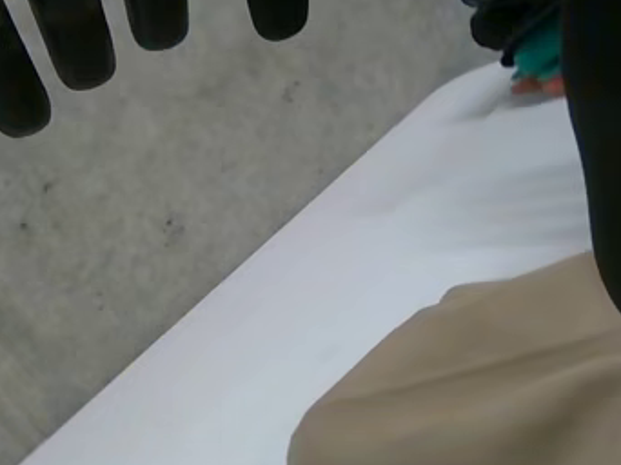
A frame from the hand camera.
Question: What's the distance to pixel x=93, y=313 from the camera position? Roughly is fine.
Answer: 62 centimetres

Question: depth from camera for pixel x=73, y=435
Roughly is fine.
Answer: 55 centimetres

Question: Let me know the depth of pixel x=329, y=149. Roughly is fine.
Answer: 80 centimetres

Question: Give me the depth of pixel x=320, y=39. Roughly is fine.
Answer: 81 centimetres

Question: How far from pixel x=115, y=191 is pixel x=531, y=117? Roughly is fine.
Answer: 37 centimetres

Question: So how far away from us is pixel x=531, y=117 in this picture? Roughly is fine.
Answer: 62 centimetres

Question: Give me the depth of pixel x=6, y=178. Roughly is fine.
Answer: 58 centimetres

